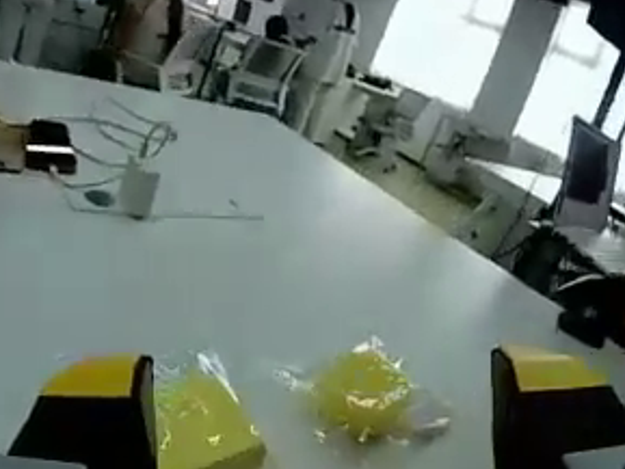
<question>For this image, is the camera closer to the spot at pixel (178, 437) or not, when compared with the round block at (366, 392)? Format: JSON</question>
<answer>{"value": true}</answer>
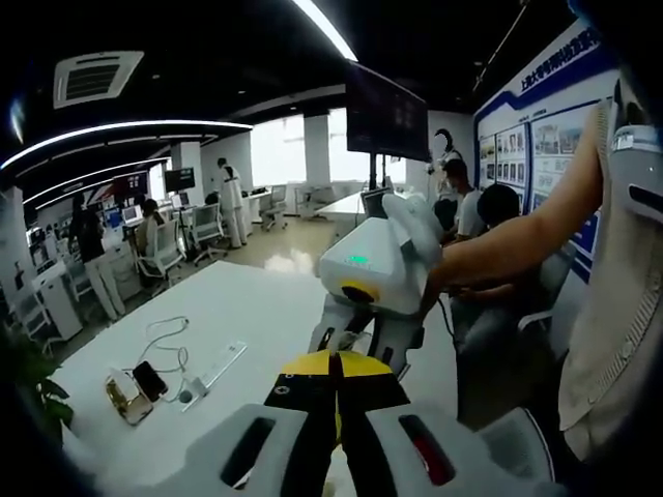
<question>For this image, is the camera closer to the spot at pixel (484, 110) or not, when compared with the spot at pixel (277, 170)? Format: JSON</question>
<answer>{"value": true}</answer>
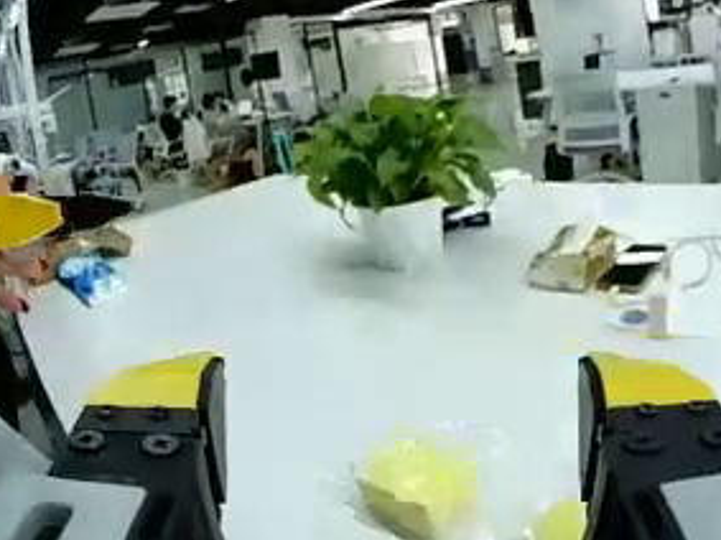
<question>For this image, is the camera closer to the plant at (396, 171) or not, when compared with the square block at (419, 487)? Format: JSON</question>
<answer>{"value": false}</answer>
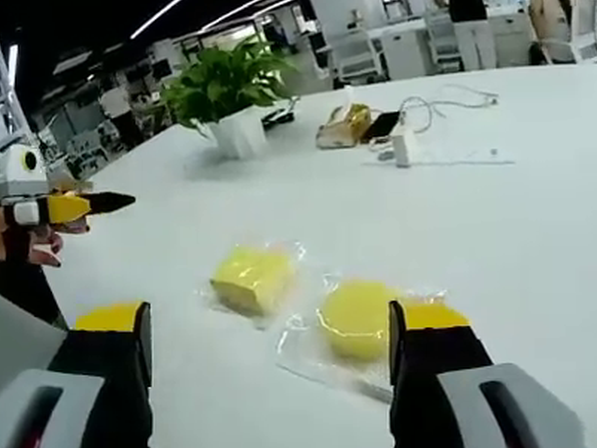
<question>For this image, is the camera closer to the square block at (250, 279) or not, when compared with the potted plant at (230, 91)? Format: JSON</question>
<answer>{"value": true}</answer>
